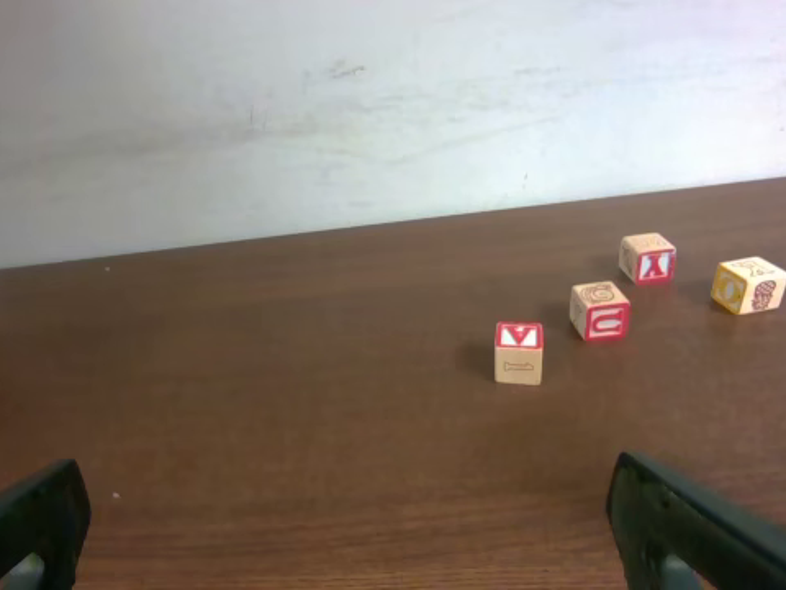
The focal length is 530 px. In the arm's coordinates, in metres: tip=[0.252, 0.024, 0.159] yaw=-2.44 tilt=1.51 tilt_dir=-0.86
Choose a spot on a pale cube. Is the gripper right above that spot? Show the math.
Pale cube: pixel (647, 259)
Where the gripper would land: below the picture
Offset right in the picture ≈ 0.226 m
Offset up in the picture ≈ 0.323 m
Picture right, in the arm's axes = (cos(yaw), sin(yaw)) = (cos(-2.44), sin(-2.44)) = (-0.764, -0.645)
Picture up, in the arm's axes = (-sin(yaw), cos(yaw)) = (0.645, -0.764)
Move = offset right · picture right + offset up · picture up = 0.226 · (-0.764, -0.645) + 0.323 · (0.645, -0.764) = (0.036, -0.393) m
Goal = tip + move = (0.252, 0.024) + (0.036, -0.393) = (0.288, -0.369) m
Distance to move = √(0.036² + (-0.393)²) = 0.395 m
Lined up (within 0.02 m)? 0.395 ≥ 0.02, so no
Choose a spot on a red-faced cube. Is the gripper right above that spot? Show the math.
Red-faced cube: pixel (519, 351)
Where the gripper would land: below the picture
Offset right in the picture ≈ 0.092 m
Offset up in the picture ≈ 0.218 m
Picture right, in the arm's axes = (cos(yaw), sin(yaw)) = (cos(-2.44), sin(-2.44)) = (-0.764, -0.645)
Picture up, in the arm's axes = (-sin(yaw), cos(yaw)) = (0.645, -0.764)
Move = offset right · picture right + offset up · picture up = 0.092 · (-0.764, -0.645) + 0.218 · (0.645, -0.764) = (0.070, -0.226) m
Goal = tip + move = (0.252, 0.024) + (0.070, -0.226) = (0.322, -0.202) m
Distance to move = √(0.070² + (-0.226)²) = 0.237 m
Lined up (within 0.02 m)? 0.237 ≥ 0.02, so no
